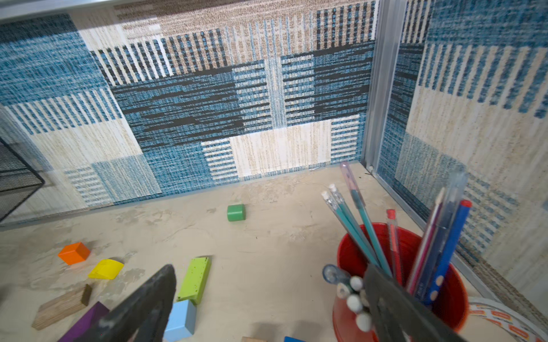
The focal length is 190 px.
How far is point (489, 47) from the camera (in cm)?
23.3
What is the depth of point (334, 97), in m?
0.446
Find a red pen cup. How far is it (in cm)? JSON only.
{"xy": [449, 307], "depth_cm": 15.4}
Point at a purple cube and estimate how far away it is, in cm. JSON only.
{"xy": [98, 311], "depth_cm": 26.2}
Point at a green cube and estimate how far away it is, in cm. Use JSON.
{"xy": [195, 279], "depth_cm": 28.7}
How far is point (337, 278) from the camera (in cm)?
11.1
